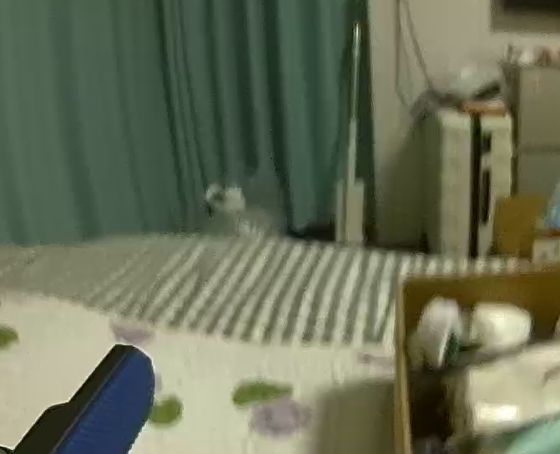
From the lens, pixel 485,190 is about 170.7 centimetres away.
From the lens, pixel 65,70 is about 148.6 centimetres away.
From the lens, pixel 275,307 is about 50.4 centimetres away.
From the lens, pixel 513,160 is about 167.8 centimetres away.
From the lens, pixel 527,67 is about 156.1 centimetres away.
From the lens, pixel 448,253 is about 183.4 centimetres away.
